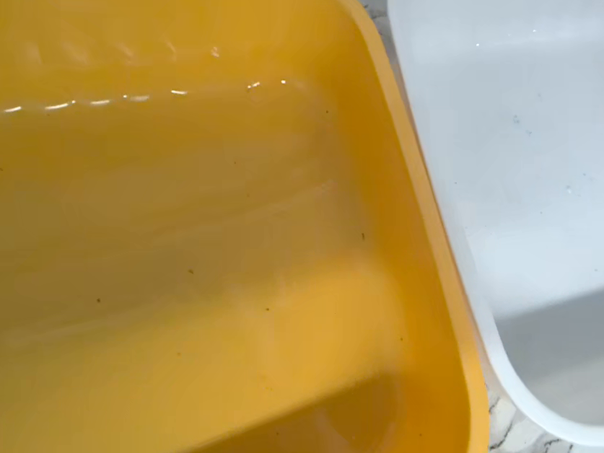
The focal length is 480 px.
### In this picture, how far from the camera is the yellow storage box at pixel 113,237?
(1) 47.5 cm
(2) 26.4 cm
2

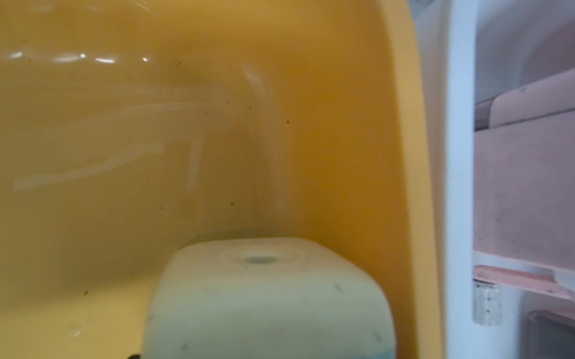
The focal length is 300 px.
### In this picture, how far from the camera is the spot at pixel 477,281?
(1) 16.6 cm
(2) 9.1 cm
1

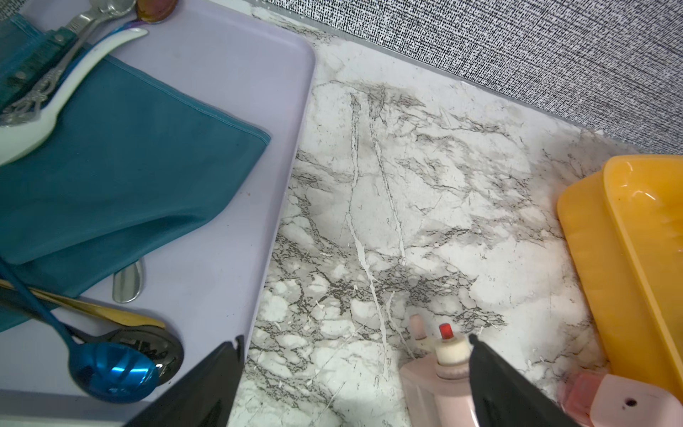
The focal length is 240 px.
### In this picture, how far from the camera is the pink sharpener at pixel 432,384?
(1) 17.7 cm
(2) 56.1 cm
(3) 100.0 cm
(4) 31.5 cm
1

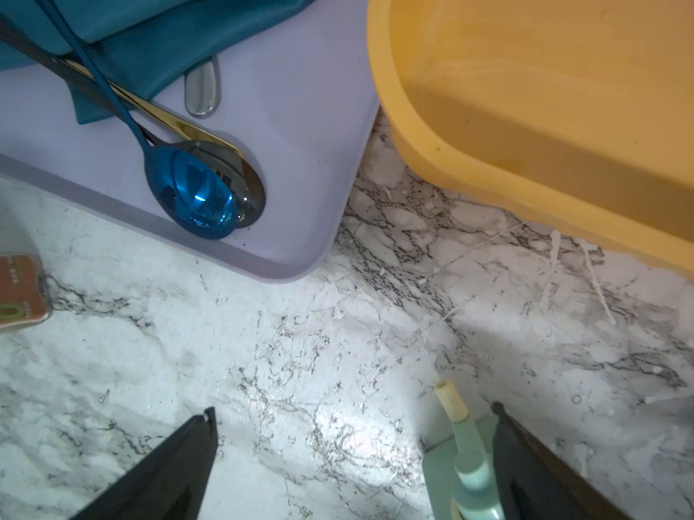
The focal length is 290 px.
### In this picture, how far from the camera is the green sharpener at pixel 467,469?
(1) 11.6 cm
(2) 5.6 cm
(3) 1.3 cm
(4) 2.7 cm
1

